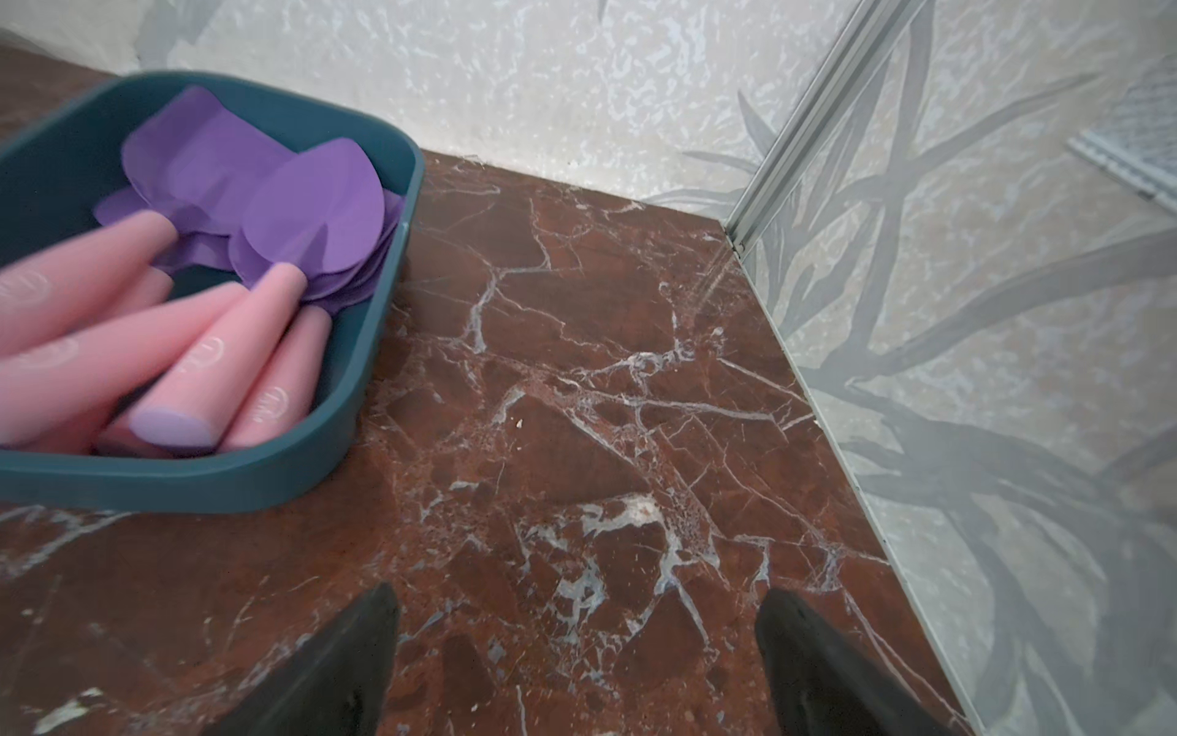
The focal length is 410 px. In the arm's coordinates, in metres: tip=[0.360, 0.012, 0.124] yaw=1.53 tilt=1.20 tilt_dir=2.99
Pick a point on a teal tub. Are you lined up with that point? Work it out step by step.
Teal tub: at (190, 484)
Spot straight below the gripper: (508, 677)
Error right in the image ≈ -0.123 m
Error up in the image ≈ 0.041 m
Image right, in the arm's axes = (cos(yaw), sin(yaw)) = (cos(1.53), sin(1.53)) = (0.041, 0.999)
Image up, in the arm's axes = (-sin(yaw), cos(yaw)) = (-0.999, 0.041)
Move = error right × image right + error up × image up = -0.123 × (0.041, 0.999) + 0.041 × (-0.999, 0.041) = (-0.046, -0.121) m
Target = tip + move = (0.360, 0.012) + (-0.046, -0.121) = (0.314, -0.109) m
Length of the move = √((-0.046)² + (-0.121)²) = 0.129 m
Lined up (within 0.02 m)? 0.129 ≥ 0.02, so no
